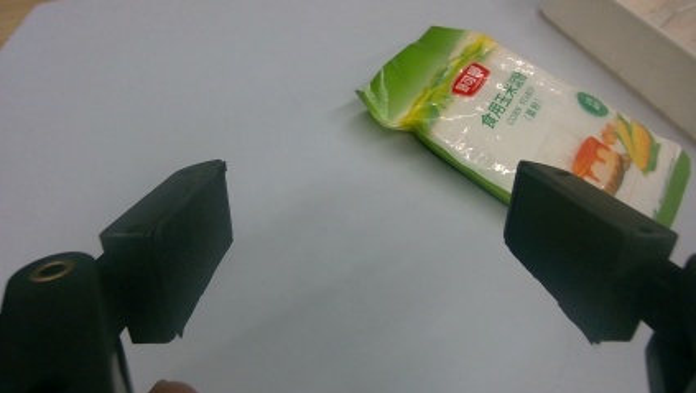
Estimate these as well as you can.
the point at (147,60) camera depth: 27.3 cm
the point at (412,360) depth: 18.6 cm
closer to camera (the point at (354,331) vs the packet located at (524,115)): the point at (354,331)
range to the point at (175,76): 26.8 cm
the point at (431,370) vs the point at (129,181) farther: the point at (129,181)
camera depth of the point at (530,295): 21.2 cm
